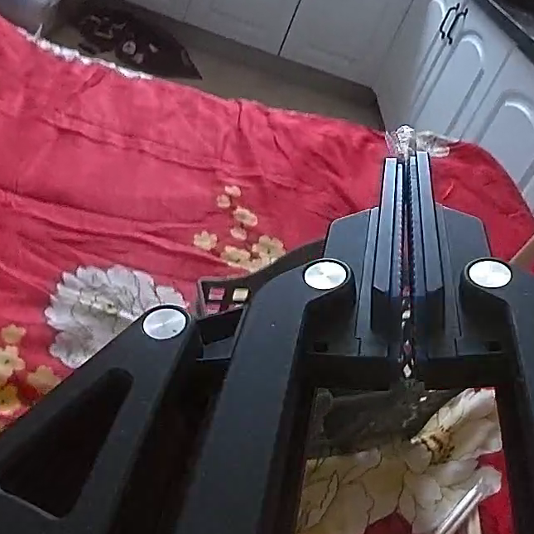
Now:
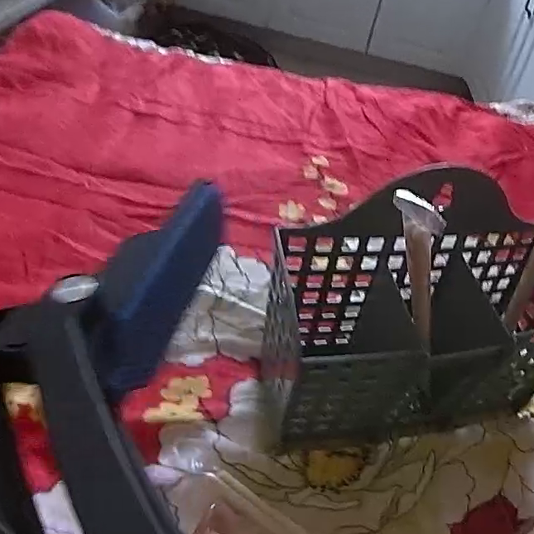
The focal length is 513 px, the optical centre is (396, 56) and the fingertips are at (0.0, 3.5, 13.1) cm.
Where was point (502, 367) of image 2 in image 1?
[396, 403]
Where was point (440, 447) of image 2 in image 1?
[342, 469]
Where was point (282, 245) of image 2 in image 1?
[203, 293]
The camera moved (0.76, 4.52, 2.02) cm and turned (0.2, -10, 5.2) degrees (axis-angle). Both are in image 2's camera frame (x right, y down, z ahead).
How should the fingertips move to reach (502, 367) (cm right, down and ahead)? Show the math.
Match in image 1: (396, 403)
Lens distortion: too large to triangulate
Estimated depth ~ 23.9 cm
Right of the camera ~ 5.8 cm
Down from the camera ~ 17.1 cm
Offset = (right, down, depth) - fingertips = (5.8, 17.1, 23.9) - (0.0, 3.5, 13.1) = (5.8, 13.6, 10.8) cm
Between the fingers? no
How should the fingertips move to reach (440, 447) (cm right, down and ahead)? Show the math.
Match in image 1: (342, 469)
Lens distortion: too large to triangulate
Estimated depth ~ 23.4 cm
Right of the camera ~ 2.5 cm
Down from the camera ~ 22.9 cm
Offset = (right, down, depth) - fingertips = (2.5, 22.9, 23.4) - (0.0, 3.5, 13.1) = (2.5, 19.4, 10.3) cm
Between the fingers? no
